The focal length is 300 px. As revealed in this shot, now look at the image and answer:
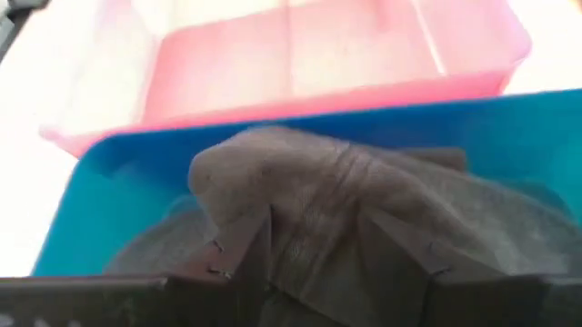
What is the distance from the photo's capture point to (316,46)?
0.25 metres

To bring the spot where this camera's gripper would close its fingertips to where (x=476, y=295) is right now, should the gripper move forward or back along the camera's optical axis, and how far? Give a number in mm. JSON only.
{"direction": "back", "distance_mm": 59}

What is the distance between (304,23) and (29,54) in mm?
317

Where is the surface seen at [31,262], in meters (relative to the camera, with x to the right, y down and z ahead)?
(-0.184, 0.070, 0.208)

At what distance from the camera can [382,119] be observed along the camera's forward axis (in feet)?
0.43

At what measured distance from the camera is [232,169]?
4.57 inches

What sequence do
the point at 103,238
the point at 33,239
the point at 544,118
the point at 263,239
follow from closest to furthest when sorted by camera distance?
the point at 263,239 < the point at 544,118 < the point at 103,238 < the point at 33,239

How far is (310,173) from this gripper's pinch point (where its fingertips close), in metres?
0.02

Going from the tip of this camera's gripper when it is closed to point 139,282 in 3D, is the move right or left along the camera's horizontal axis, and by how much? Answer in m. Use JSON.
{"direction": "left", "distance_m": 0.028}

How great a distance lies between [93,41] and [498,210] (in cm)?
39.2

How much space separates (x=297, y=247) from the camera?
0.358 ft

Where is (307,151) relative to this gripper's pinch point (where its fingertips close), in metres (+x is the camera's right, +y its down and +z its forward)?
(-0.003, -0.024, 0.002)

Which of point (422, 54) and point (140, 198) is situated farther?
point (422, 54)

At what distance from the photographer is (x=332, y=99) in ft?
0.67

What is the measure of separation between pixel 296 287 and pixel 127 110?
0.745ft

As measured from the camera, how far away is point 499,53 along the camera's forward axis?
0.678 feet

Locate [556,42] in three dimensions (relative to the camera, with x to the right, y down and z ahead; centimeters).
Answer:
(18.8, -8.7, 20.5)

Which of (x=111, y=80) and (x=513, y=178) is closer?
(x=513, y=178)

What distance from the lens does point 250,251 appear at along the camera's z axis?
0.07m

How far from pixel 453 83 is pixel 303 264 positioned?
158 mm

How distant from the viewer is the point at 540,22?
215 millimetres

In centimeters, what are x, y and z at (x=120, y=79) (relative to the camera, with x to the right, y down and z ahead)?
(-16.0, -8.2, 27.9)

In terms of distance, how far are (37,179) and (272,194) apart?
240 mm

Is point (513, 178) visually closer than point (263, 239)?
No

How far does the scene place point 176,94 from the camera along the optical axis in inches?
10.04

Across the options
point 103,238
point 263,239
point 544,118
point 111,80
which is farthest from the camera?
point 111,80

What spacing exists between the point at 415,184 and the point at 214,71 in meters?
0.21
